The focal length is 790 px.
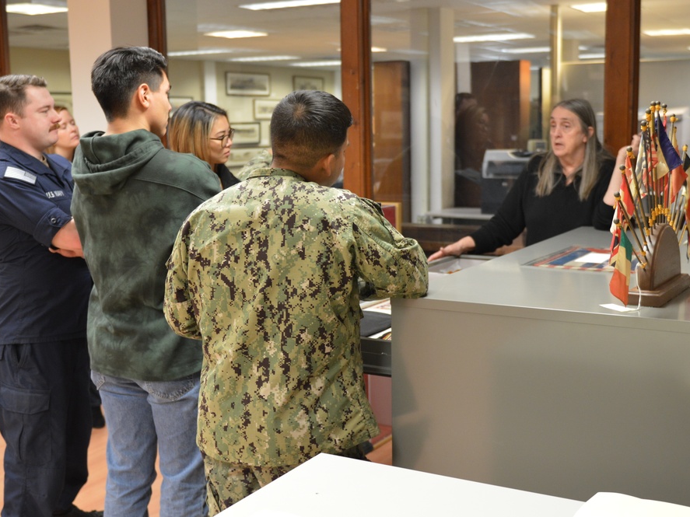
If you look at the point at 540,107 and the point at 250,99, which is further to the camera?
the point at 250,99

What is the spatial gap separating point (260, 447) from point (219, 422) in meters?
0.11

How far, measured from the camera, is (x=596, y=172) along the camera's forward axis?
3146mm

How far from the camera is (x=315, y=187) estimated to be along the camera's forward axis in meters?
1.66

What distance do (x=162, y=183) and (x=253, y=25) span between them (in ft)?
9.55

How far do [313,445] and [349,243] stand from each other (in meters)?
0.44

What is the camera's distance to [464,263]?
9.77 feet

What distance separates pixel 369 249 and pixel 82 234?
3.20ft

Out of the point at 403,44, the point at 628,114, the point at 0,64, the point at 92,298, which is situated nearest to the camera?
the point at 92,298

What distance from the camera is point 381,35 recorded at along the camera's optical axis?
4223 mm

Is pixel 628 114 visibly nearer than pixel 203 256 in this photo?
No

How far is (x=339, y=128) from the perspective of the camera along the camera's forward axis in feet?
5.53

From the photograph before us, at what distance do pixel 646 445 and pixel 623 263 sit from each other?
0.36 metres

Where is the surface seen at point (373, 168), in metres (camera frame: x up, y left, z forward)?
(0.50, -0.16, 4.36)

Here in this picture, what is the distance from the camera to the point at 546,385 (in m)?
1.60

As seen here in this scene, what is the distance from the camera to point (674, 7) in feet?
11.6

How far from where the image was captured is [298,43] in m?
4.54

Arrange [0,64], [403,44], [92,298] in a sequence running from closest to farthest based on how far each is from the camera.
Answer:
[92,298] → [403,44] → [0,64]

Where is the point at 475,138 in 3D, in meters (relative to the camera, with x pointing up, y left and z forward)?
(0.63, -0.68, 4.11)

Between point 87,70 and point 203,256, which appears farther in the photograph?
point 87,70

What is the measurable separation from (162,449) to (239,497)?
1.63 ft

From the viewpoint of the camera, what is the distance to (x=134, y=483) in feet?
7.59

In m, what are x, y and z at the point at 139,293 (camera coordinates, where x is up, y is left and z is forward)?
(-0.09, 0.54, 2.06)
